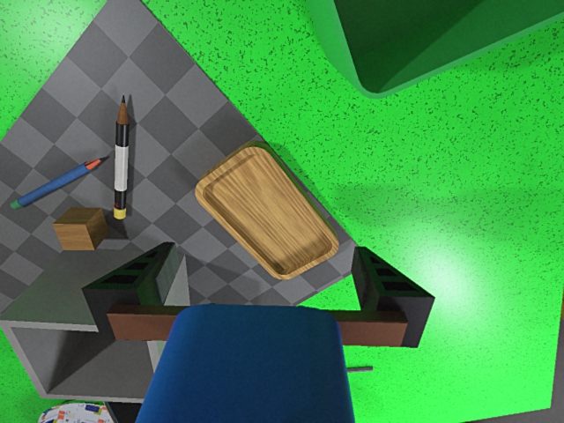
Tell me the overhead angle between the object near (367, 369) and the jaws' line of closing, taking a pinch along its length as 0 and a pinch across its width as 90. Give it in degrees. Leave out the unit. 8
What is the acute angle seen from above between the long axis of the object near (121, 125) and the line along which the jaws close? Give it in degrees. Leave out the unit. 75
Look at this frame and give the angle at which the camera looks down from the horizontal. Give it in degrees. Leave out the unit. 59
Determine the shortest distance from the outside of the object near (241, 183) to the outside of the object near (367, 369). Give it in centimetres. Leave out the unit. 17.6
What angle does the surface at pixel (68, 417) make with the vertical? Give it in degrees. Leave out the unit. 90
